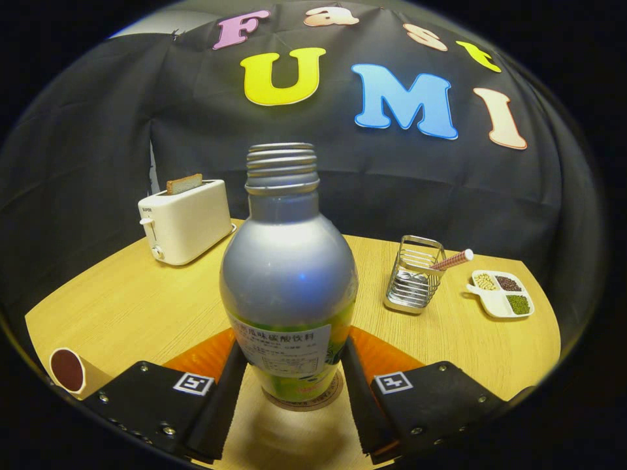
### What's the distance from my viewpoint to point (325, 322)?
Looks like 7.8 cm.

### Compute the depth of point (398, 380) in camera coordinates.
Roughly 6.4 cm.

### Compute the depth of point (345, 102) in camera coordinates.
50.8 cm, roughly.

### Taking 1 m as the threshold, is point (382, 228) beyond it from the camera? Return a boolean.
False

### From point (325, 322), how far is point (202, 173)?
I'd say 86.3 cm.

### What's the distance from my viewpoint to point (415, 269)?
About 23.6 cm.

